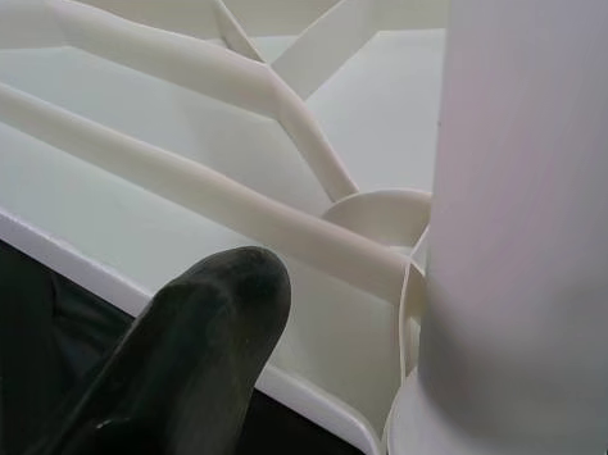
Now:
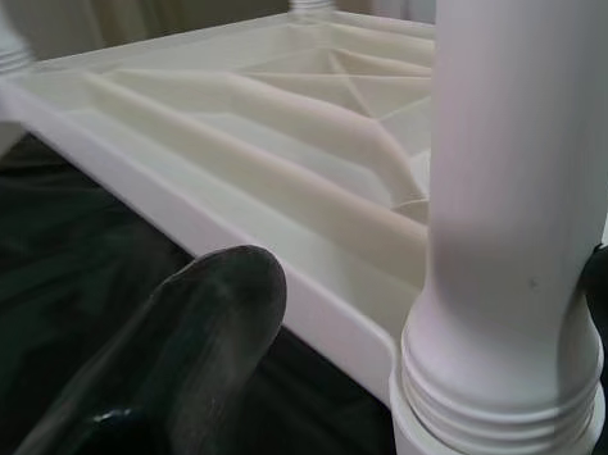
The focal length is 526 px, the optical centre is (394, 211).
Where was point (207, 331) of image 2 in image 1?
on the gripper
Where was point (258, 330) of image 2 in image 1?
on the gripper
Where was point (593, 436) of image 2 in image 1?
out of view
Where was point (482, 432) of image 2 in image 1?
out of view
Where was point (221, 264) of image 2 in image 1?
on the gripper
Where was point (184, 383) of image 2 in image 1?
on the gripper
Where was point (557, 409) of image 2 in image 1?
out of view
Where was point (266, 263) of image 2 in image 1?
on the gripper
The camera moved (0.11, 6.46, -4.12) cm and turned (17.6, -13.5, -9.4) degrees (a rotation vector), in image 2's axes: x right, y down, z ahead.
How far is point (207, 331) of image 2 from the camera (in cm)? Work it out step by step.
Same point in image 1: it moves with the camera, so can't triangulate
Depth by eye ≈ 7.0 cm
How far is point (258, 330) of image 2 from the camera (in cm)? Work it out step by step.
Same point in image 1: it moves with the camera, so can't triangulate
Depth by eye ≈ 8.4 cm
